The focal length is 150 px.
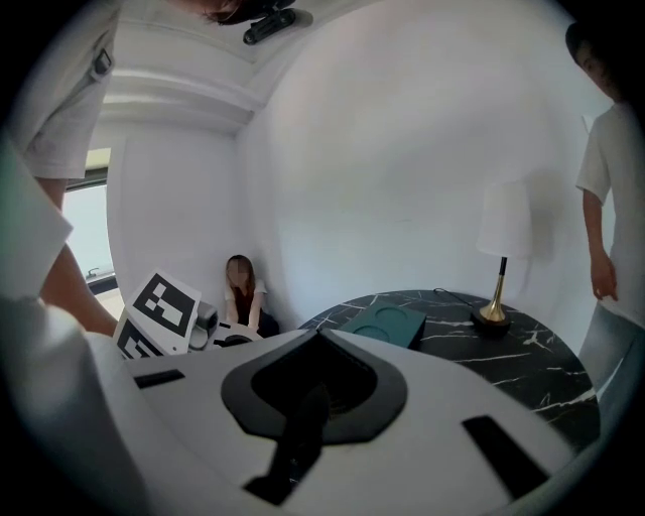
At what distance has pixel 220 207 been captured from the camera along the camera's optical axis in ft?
3.769

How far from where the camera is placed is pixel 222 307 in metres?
1.164

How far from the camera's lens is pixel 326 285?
2.918 ft

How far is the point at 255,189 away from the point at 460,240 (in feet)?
4.345

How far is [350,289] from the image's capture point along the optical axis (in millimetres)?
795

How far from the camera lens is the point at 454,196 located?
1.431ft

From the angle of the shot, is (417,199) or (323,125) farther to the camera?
(323,125)

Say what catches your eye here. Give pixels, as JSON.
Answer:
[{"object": "brass-footed lamp", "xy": [496, 303]}]

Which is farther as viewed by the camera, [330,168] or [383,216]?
[330,168]

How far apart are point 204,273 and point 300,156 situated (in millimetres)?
1148

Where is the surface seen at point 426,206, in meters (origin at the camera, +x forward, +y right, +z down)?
(0.504, 0.394, -0.191)

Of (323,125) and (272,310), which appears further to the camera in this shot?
(272,310)

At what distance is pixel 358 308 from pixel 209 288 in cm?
122.5

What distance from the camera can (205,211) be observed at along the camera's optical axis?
105.1 centimetres

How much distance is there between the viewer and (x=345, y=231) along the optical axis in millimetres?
736

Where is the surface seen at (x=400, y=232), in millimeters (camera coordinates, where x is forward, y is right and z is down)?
(587, 317, -97)

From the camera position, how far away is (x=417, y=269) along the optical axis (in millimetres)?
576

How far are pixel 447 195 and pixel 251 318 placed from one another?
1.371 metres
